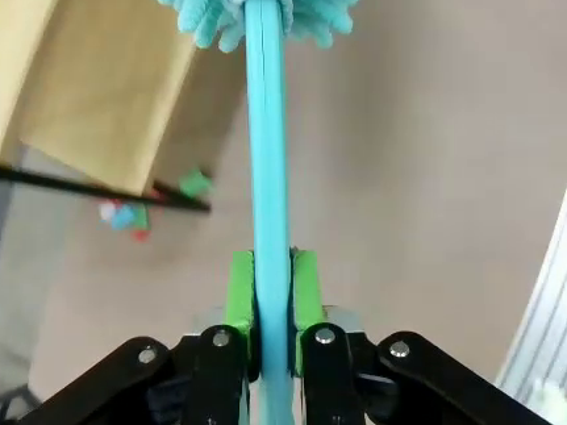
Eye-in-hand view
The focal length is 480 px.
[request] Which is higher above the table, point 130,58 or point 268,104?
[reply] point 268,104
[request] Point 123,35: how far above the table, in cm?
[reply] 16.2 cm
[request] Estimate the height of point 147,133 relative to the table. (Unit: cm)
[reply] 16.2 cm
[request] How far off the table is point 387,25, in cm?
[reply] 0.0 cm
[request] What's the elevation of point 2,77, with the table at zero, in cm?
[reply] 34.0 cm
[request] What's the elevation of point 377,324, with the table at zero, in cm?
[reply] 0.0 cm
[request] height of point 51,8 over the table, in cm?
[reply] 34.1 cm
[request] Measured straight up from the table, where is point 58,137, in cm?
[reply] 16.2 cm
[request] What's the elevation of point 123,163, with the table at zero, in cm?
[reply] 16.1 cm
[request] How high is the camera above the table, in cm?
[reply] 54.5 cm
